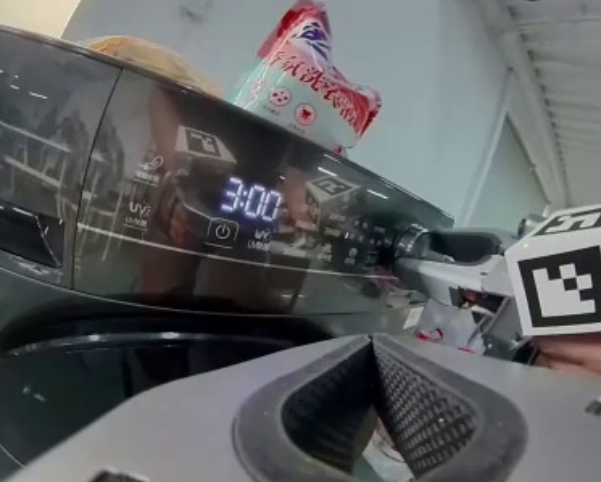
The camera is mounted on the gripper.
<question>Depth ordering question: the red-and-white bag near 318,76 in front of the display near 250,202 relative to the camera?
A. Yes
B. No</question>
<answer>B.</answer>
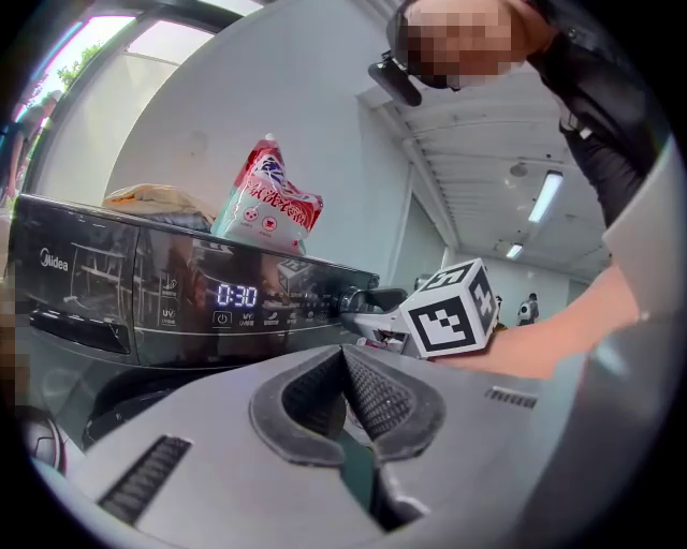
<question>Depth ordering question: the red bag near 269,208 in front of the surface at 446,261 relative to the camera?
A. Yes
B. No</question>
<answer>A.</answer>
